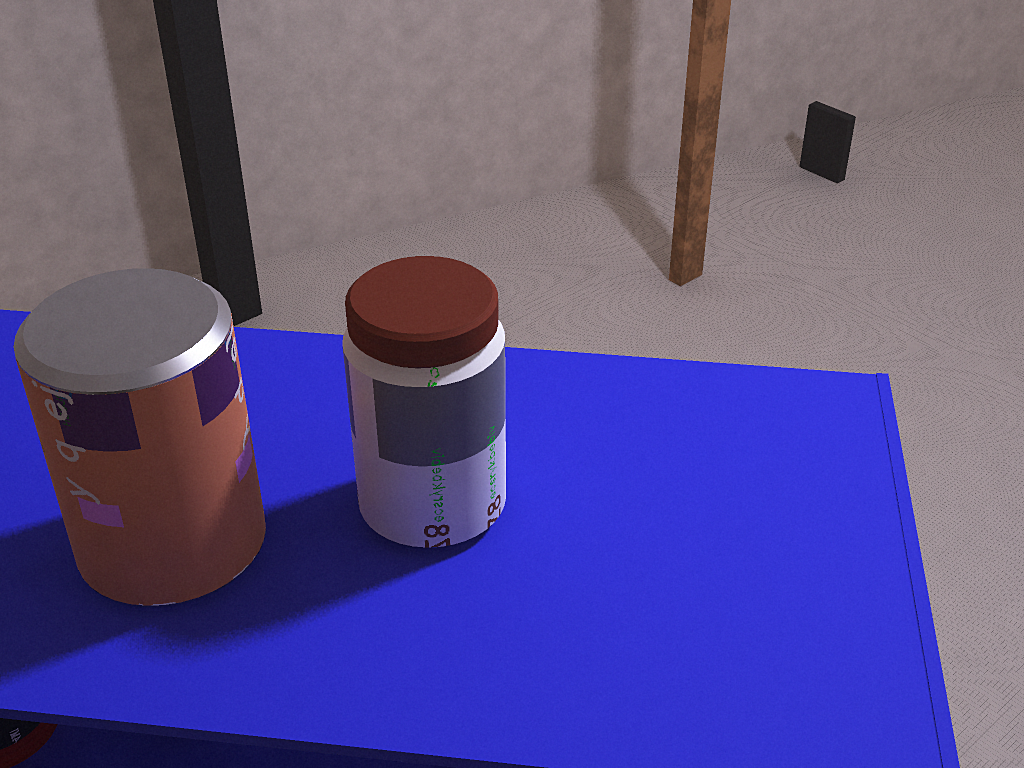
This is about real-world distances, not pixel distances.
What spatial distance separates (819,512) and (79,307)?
301 mm

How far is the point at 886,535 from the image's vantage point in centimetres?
50.9

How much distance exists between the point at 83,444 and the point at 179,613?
8.5cm

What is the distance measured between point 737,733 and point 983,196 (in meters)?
3.497

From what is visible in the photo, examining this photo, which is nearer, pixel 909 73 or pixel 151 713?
pixel 151 713

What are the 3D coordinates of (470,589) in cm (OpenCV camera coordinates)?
(-1.6, 7.9, 48.6)

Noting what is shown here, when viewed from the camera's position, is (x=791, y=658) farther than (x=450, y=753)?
Yes

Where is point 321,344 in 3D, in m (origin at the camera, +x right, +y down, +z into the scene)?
(-0.093, -0.019, 0.616)

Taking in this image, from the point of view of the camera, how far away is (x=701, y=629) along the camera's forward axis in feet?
1.541

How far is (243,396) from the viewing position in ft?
1.524

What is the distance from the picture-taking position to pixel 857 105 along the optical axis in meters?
3.956

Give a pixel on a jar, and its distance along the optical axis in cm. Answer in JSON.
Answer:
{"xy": [426, 399], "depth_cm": 45.1}

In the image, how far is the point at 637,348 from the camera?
3.024 metres

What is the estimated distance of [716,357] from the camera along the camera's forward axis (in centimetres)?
299.4

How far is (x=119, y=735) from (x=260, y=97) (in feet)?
8.682

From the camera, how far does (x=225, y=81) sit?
276.3 centimetres

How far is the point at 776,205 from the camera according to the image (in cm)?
358.0

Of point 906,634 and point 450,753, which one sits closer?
point 450,753
